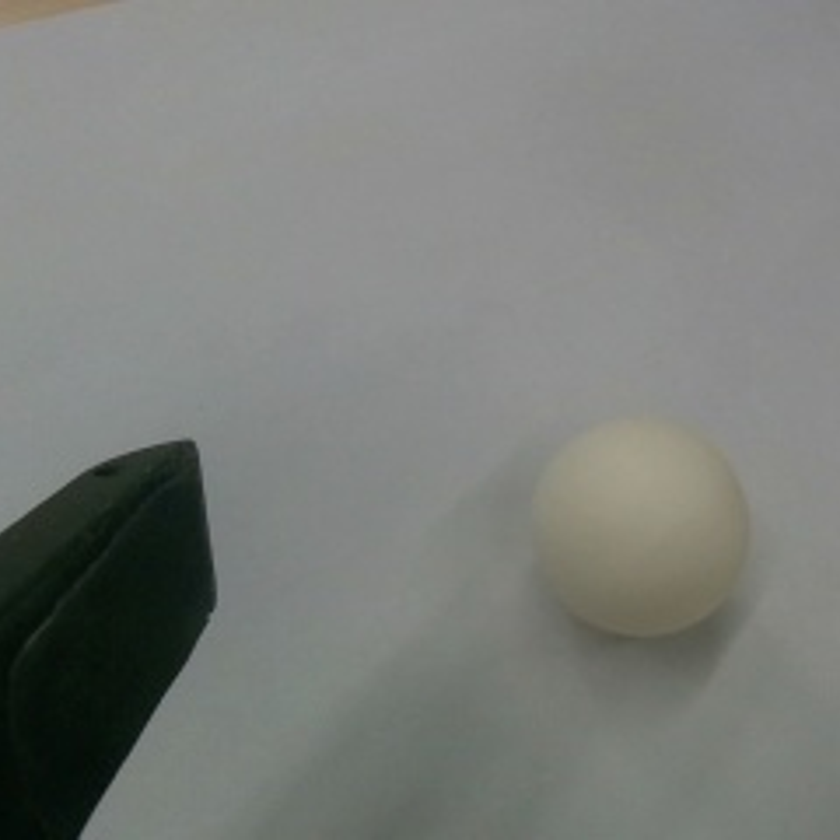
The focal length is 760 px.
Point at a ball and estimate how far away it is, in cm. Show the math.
Pixel: (642, 526)
Edges: (640, 418), (640, 635)
Size in pixels = 635 - 418 = 217 px
Real size ≈ 3.7 cm
Distance from the camera = focal length × real size / size in pixels = 760 × 3.7 / 217 = 13.0 cm
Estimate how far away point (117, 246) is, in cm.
20.9
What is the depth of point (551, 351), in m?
0.20
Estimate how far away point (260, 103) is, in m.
0.27
